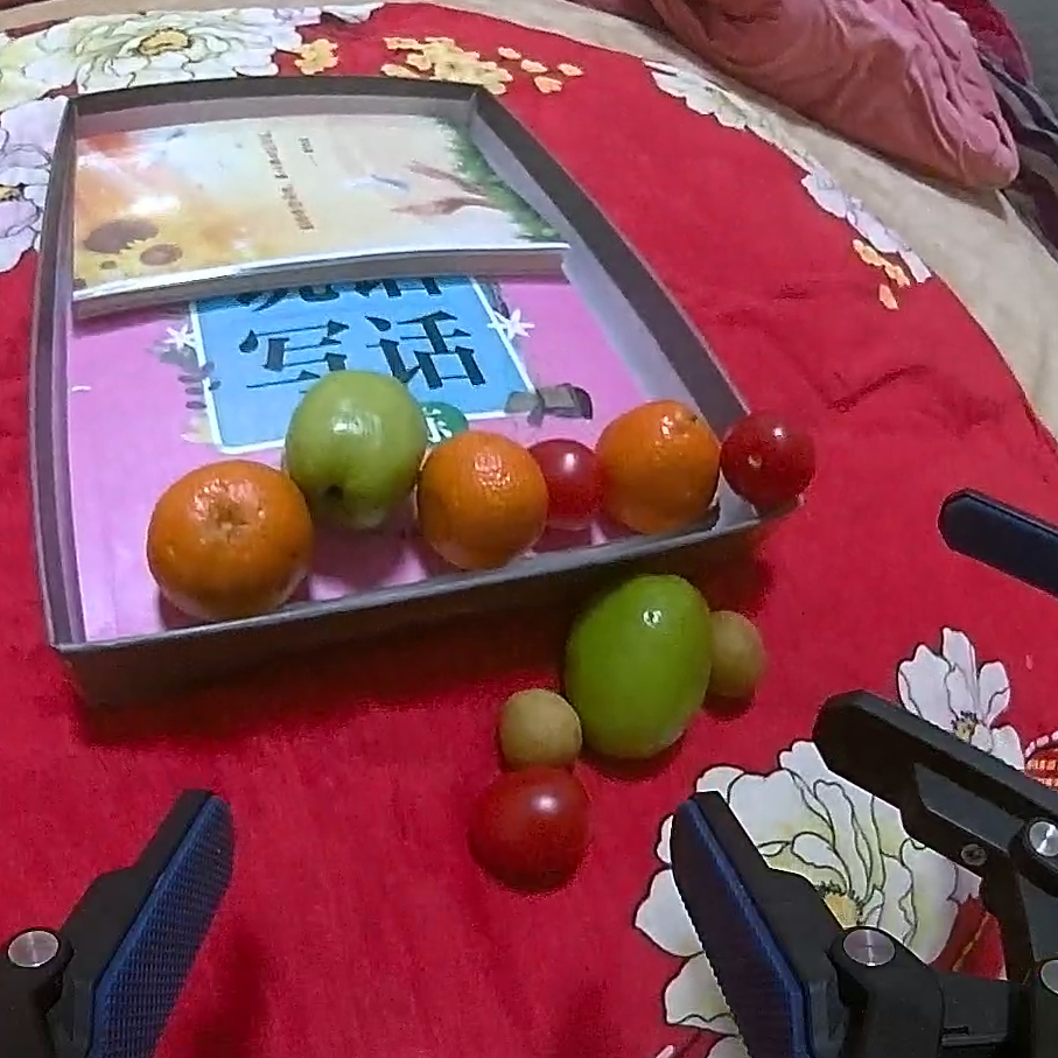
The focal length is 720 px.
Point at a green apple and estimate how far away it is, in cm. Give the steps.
Pixel: (359, 432)
Edge pixels: (288, 427), (419, 468)
Apparent span = √((419 - 288)² + (468 - 427)²) = 137 px
Physical span ≈ 3.6 cm
Distance = focal length · physical span / apparent span = 720 · 3.6 / 137 = 18.9 cm
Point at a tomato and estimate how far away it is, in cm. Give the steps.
Pixel: (529, 832)
Edge pixels: (470, 829), (588, 829)
Apparent span = 588 - 470 = 118 px
Physical span ≈ 3.0 cm
Distance = focal length · physical span / apparent span = 720 · 3.0 / 118 = 18.3 cm
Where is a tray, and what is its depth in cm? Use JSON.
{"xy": [126, 411], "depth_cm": 20.6}
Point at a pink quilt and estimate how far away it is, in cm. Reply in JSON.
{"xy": [884, 84], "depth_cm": 50.1}
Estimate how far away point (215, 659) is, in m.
0.166
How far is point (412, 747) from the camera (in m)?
0.187
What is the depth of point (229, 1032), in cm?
14.1
